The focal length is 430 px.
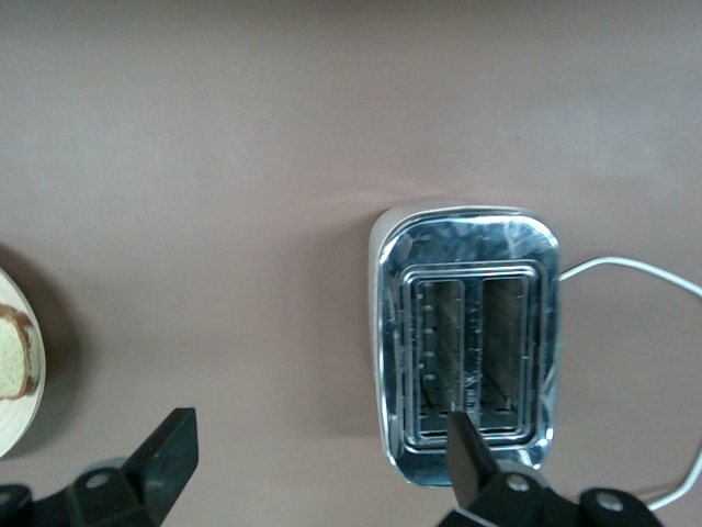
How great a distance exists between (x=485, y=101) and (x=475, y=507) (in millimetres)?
482

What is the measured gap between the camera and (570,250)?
0.522 m

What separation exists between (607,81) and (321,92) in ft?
1.087

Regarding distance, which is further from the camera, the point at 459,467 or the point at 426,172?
the point at 426,172

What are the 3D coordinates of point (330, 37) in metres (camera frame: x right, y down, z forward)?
(-0.026, -0.257, 0.477)

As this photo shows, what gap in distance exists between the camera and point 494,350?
0.420m

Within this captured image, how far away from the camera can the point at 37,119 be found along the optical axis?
490mm

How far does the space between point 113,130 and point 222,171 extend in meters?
0.134

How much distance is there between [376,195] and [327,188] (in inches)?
2.35

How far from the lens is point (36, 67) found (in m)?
0.480

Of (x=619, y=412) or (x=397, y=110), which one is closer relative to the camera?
(x=397, y=110)

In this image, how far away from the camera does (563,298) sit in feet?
1.746

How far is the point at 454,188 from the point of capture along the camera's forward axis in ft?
1.667

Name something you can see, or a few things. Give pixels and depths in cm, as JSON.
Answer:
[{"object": "toaster", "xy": [465, 342], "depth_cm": 35.7}]

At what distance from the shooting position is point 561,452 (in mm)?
571

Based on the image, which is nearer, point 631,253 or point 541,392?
point 541,392

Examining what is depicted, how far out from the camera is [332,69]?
483 mm

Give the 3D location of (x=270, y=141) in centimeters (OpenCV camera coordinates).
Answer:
(-9.8, -14.6, 49.6)
